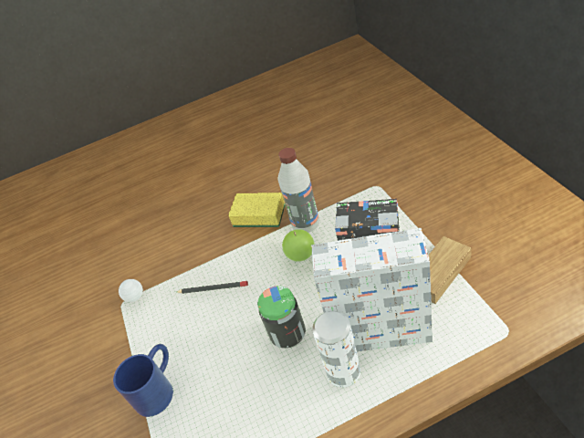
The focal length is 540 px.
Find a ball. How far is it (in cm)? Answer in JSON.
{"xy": [130, 290], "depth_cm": 100.3}
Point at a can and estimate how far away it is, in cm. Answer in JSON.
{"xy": [337, 348], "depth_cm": 74.0}
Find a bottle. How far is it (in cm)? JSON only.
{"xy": [297, 192], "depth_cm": 98.9}
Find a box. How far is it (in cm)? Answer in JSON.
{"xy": [378, 287], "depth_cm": 74.5}
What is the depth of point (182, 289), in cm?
101.5
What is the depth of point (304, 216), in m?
1.03
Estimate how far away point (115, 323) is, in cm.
100.4
